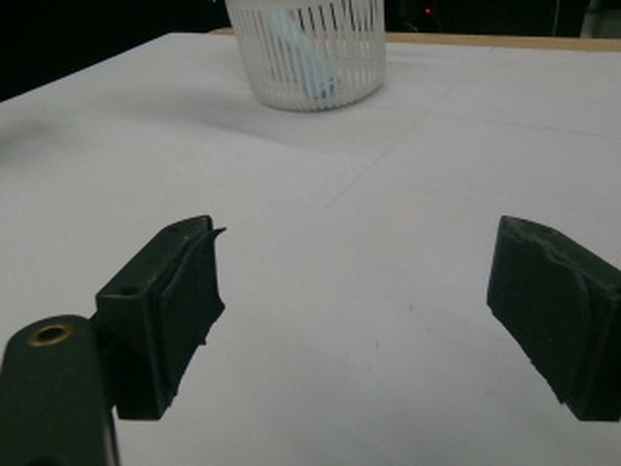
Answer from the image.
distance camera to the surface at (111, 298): 68 mm
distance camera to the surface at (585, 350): 71 mm
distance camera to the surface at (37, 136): 410 mm
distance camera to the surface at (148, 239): 246 mm
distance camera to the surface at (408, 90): 349 mm
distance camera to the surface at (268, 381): 162 mm
